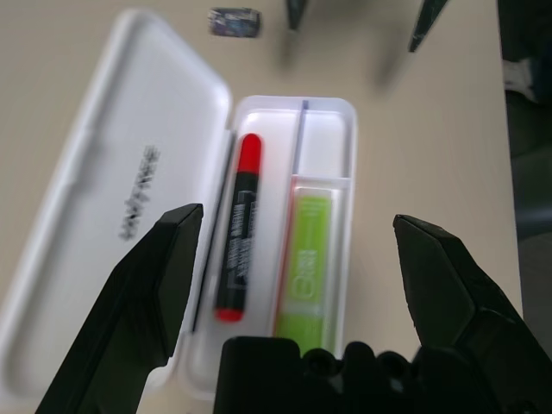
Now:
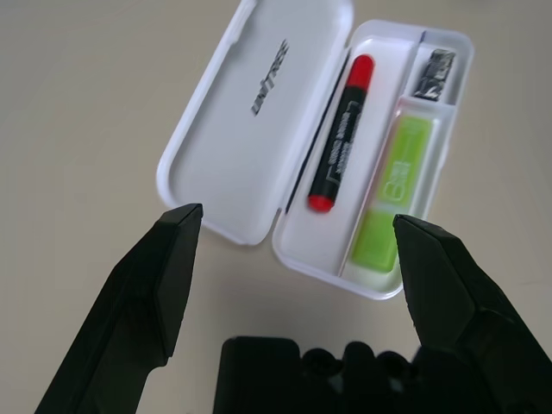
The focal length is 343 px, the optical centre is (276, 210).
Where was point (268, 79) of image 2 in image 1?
[139, 195]
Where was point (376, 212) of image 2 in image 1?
[289, 315]
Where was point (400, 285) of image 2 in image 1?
hidden
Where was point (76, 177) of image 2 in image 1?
out of view
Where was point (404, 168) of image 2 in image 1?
[310, 257]
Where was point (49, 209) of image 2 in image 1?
out of view
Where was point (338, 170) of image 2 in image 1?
[240, 273]
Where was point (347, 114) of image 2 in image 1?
[240, 206]
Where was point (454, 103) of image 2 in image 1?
[348, 174]
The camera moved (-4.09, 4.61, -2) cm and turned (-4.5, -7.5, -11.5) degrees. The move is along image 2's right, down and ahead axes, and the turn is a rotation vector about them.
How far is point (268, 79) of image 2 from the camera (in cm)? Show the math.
In image 1: (139, 195)
Lens distortion: small
Corrected for the turn = (139, 195) rotated by (4.5, 7.5, 11.5) degrees = (196, 147)
Disparity in x = 196 − 268 = -72 px
Pixels from centre = 196 − 276 = -80 px
Depth = (focal length × move right − pixels from centre × move ahead) / disparity = (343 × (-4.09) − (-80) × (-2)) / (-72) = (-1402.87 − 160) / (-72) = -1562.87 / (-72) = 21.7 cm
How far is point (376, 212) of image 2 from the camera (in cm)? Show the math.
In image 1: (289, 315)
Lens distortion: small
Corrected for the turn = (289, 315) rotated by (4.5, 7.5, 11.5) degrees = (315, 292)
Disparity in y = 292 − 212 = 80 px
Pixels from centre = 292 − 210 = 82 px
Depth = (focal length × move down − pixels from centre × move ahead) / disparity = (343 × 4.61 − 82 × (-2)) / 80 = (1581.23 − (-164)) / 80 = 1745.23 / 80 = 21.8 cm
